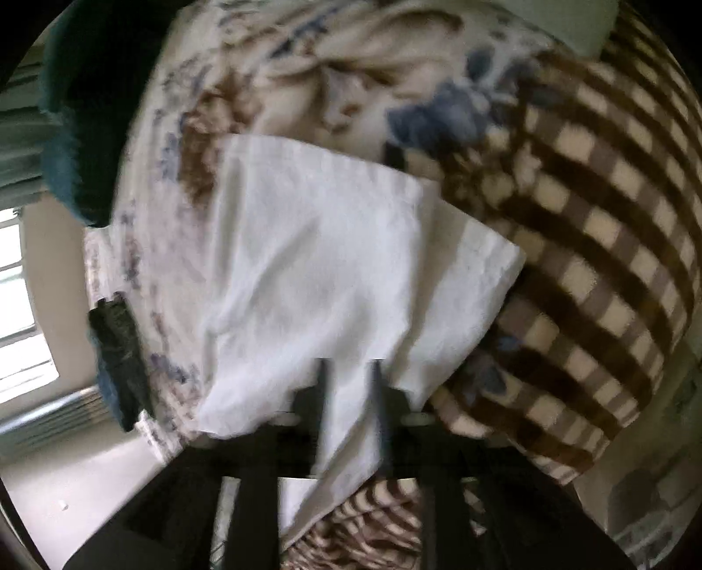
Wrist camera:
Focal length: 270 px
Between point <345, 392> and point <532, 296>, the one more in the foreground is point <532, 296>.
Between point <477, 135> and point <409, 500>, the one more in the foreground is point <477, 135>.
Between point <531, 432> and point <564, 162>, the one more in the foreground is point <564, 162>.
